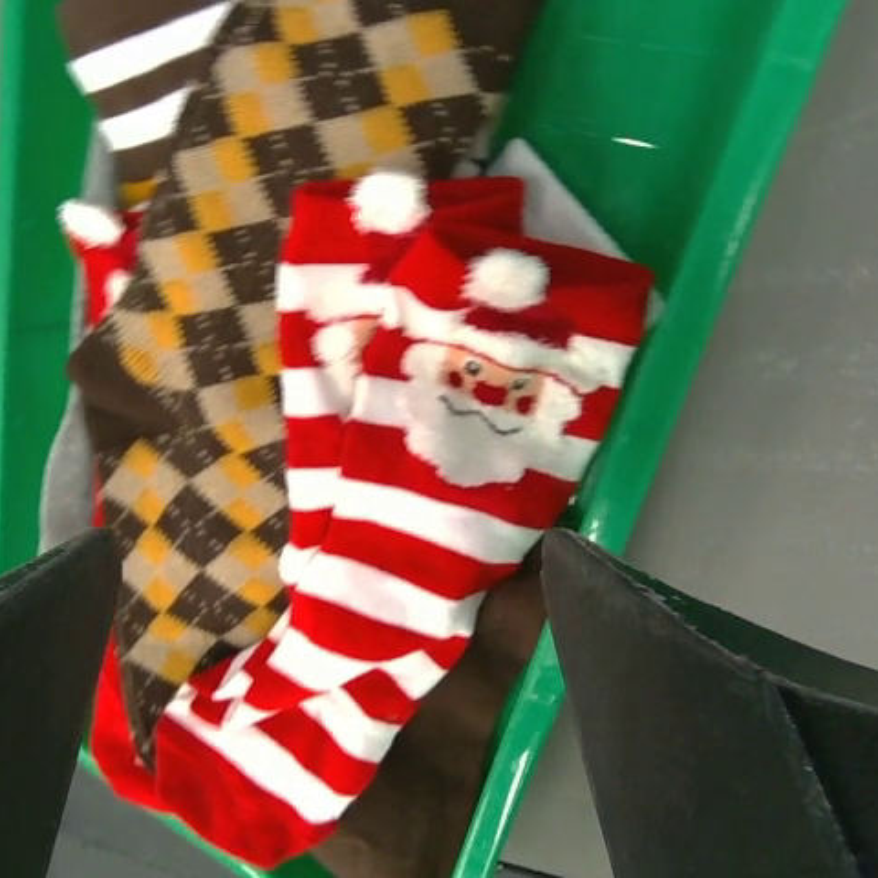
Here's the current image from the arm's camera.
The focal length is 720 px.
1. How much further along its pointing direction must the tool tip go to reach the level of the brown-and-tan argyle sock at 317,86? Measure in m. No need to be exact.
About 0.13 m along the axis.
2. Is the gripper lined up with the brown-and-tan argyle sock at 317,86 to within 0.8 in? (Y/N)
N
